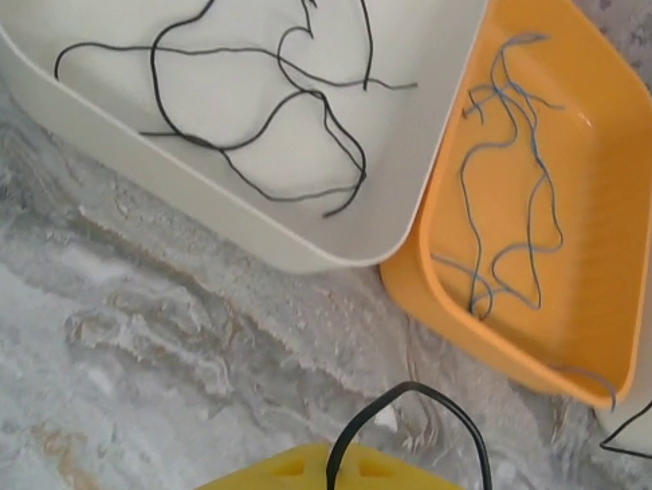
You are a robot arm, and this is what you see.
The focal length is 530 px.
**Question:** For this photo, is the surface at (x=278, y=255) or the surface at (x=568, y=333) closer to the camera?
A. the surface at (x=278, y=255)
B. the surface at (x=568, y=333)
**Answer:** A. the surface at (x=278, y=255)

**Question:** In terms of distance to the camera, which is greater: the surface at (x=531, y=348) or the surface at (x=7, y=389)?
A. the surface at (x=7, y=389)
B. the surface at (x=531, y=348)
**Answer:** B. the surface at (x=531, y=348)

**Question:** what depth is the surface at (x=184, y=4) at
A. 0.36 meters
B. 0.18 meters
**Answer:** A. 0.36 meters

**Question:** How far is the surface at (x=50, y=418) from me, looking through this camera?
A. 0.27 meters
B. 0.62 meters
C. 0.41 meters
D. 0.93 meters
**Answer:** A. 0.27 meters

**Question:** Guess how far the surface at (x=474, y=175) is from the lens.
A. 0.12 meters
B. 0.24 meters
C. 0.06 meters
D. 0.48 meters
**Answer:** D. 0.48 meters

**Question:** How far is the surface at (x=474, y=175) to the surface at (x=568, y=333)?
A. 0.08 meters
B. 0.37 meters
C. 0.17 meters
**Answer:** C. 0.17 meters

